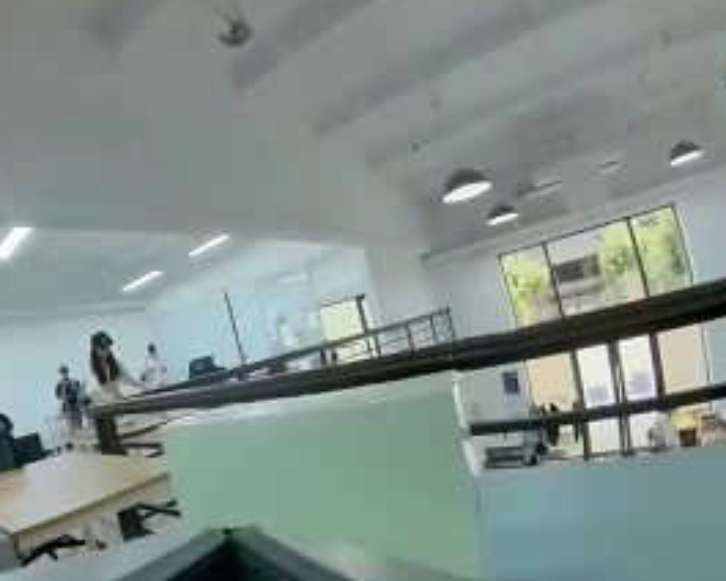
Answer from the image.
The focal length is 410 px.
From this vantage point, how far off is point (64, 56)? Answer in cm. 219.9 centimeters.
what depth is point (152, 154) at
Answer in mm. Approximately 2867 millimeters.
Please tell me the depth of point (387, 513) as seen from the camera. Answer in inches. Depth: 10.6 inches.
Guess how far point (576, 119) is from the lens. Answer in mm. The depth is 6367 millimeters.
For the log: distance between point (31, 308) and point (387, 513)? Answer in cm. roughly 703.7 centimeters
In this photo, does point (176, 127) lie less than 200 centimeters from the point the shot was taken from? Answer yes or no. no
